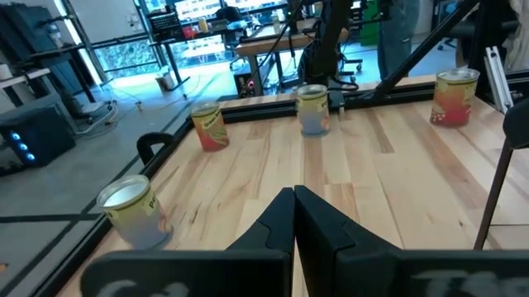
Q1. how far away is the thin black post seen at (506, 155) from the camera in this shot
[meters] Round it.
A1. Around 0.23m.

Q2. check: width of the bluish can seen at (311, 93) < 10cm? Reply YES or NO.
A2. YES.

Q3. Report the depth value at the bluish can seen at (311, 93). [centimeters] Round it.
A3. Around 56cm.

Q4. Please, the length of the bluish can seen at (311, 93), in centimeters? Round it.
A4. Around 11cm.

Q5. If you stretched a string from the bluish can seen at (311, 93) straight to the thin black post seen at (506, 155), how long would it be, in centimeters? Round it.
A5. Around 37cm.

